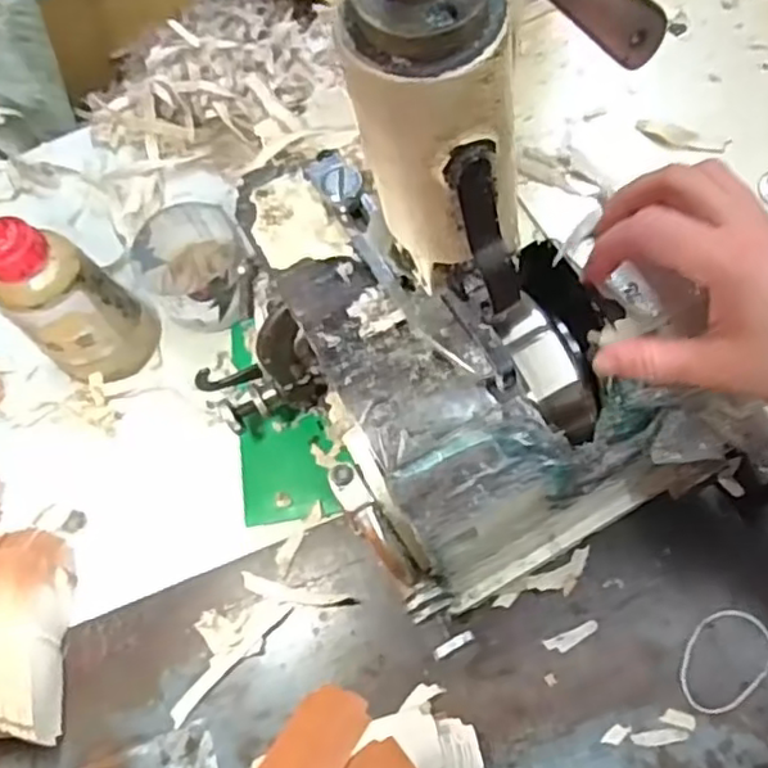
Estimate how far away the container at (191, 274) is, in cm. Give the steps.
Opposite edges: (192, 201), (192, 329)
True size ≈ 8.5 cm
Apparent size = 329 - 201 = 128 px
Focal length ≈ 760 px
Distance = focal length · true size / apparent size = 760 · 8.5 / 128 = 50.5 cm
